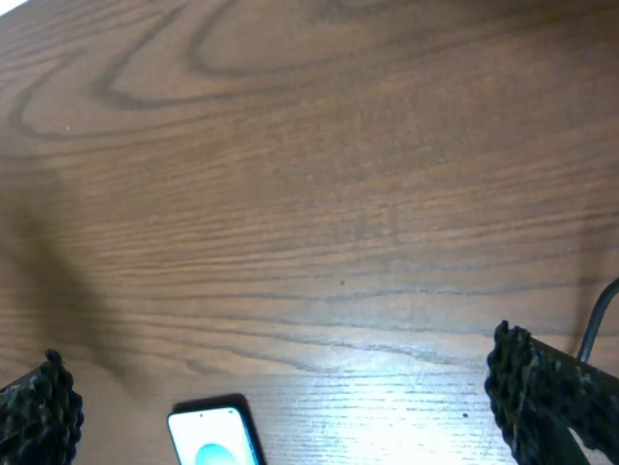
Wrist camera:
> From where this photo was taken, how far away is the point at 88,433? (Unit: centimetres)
Around 37.5 centimetres.
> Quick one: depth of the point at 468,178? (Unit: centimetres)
It's roughly 26.1 centimetres from the lens.
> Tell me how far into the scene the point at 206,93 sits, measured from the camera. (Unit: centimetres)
I'd say 30.7 centimetres.
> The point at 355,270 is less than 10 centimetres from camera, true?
no
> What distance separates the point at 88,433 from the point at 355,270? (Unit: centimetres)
I'd say 30.4 centimetres.
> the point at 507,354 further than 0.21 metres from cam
no
